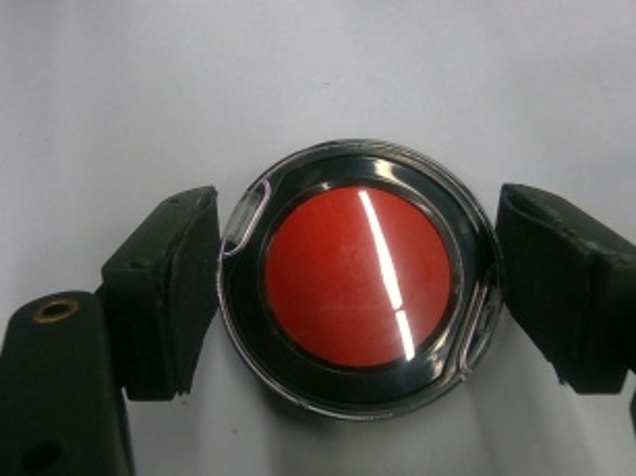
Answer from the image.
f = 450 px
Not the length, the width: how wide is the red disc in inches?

1.4 in.

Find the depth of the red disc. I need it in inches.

3.4 in.

